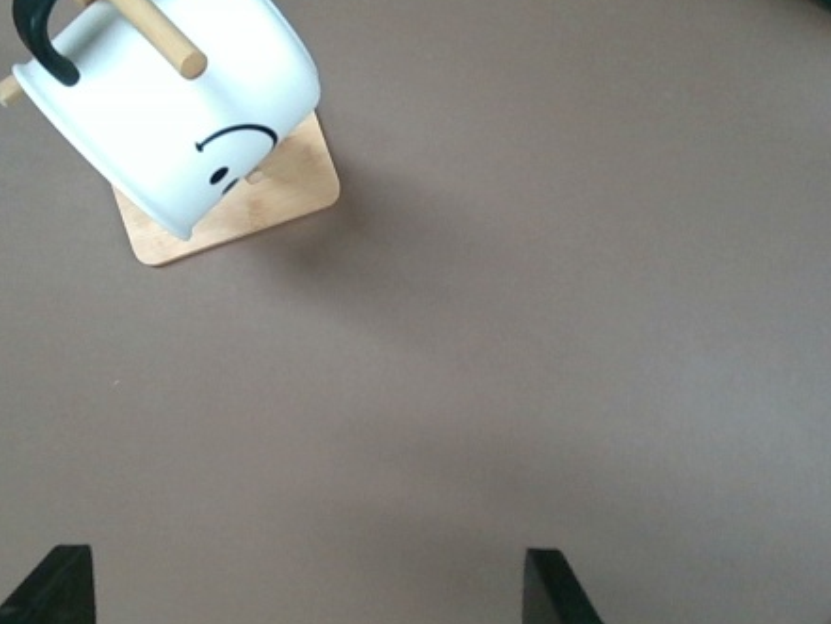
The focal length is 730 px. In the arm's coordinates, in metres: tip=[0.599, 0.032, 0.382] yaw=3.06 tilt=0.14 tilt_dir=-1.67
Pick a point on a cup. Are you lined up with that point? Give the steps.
Cup: pixel (168, 106)
Going straight down, the gripper lands at: (341, 420)
Gap right in the image: about -0.055 m
Gap up in the image: about 0.142 m
Image right, in the arm's axes = (cos(yaw), sin(yaw)) = (cos(3.06), sin(3.06)) = (-0.997, 0.082)
Image up, in the arm's axes = (-sin(yaw), cos(yaw)) = (-0.082, -0.997)
Move = gap right * image right + gap up * image up = -0.055 * (-0.997, 0.082) + 0.142 * (-0.082, -0.997) = (0.043, -0.146) m
Goal = tip + move = (0.599, 0.032) + (0.043, -0.146) = (0.642, -0.114) m
Distance to move = sqrt(0.043^2 + (-0.146)^2) = 0.152 m
Lined up (within 0.02 m)? 0.152 >= 0.02, so no
